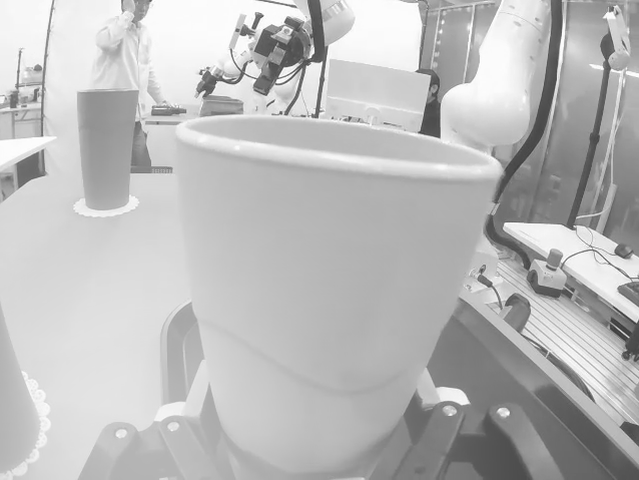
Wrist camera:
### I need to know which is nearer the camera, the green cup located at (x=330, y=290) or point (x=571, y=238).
That's the green cup located at (x=330, y=290).

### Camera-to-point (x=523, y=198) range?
The camera is 279.0 cm from point (x=523, y=198).

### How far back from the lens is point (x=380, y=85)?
Approximately 194.3 cm.

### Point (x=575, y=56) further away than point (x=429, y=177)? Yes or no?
Yes.

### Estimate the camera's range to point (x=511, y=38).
Roughly 47.9 cm from the viewpoint.

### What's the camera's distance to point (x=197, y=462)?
About 7.6 cm from the camera.

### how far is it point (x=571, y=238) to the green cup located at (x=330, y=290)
Looks like 114.6 cm.

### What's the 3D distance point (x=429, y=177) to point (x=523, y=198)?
Roughly 326.2 cm in a straight line.

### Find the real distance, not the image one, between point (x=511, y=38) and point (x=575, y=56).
Somewhere around 256.6 cm.

